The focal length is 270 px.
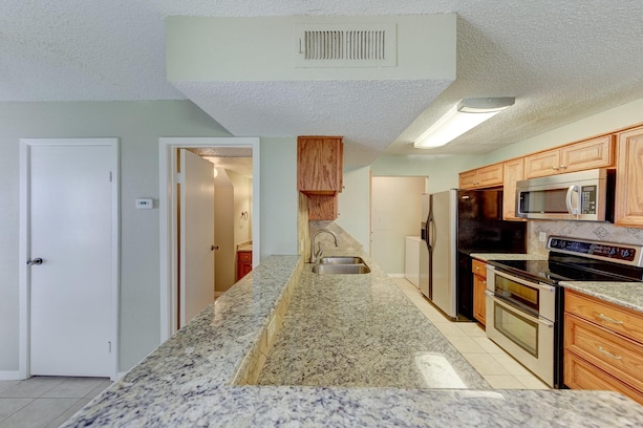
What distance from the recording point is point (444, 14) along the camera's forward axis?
113 centimetres

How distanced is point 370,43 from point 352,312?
4.09 feet

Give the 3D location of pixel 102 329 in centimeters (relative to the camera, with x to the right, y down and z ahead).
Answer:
(-178, 94, 221)

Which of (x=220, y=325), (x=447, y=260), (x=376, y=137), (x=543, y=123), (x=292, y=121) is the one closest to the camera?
(x=220, y=325)

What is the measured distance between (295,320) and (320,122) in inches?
47.2

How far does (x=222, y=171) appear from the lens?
4.29 meters

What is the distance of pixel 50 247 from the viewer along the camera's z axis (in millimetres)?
2220

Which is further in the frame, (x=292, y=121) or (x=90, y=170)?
(x=90, y=170)

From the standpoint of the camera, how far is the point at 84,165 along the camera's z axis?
2.22 m

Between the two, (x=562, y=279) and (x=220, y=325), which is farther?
(x=562, y=279)

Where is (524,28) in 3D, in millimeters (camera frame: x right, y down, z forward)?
(943, -856, 1233)

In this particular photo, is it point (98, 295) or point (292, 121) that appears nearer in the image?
point (292, 121)

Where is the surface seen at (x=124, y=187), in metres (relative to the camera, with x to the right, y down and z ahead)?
(-1.60, -0.22, 2.21)

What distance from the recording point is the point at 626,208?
187 cm

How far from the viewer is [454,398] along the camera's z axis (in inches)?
21.0

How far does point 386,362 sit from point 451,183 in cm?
406

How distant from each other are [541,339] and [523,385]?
40cm

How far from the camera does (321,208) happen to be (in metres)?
3.29

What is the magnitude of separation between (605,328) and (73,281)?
3864mm

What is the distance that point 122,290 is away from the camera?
2204mm

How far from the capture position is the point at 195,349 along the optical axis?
725mm

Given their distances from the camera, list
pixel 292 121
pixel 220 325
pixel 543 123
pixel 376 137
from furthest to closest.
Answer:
pixel 543 123, pixel 376 137, pixel 292 121, pixel 220 325

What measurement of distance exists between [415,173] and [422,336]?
369cm
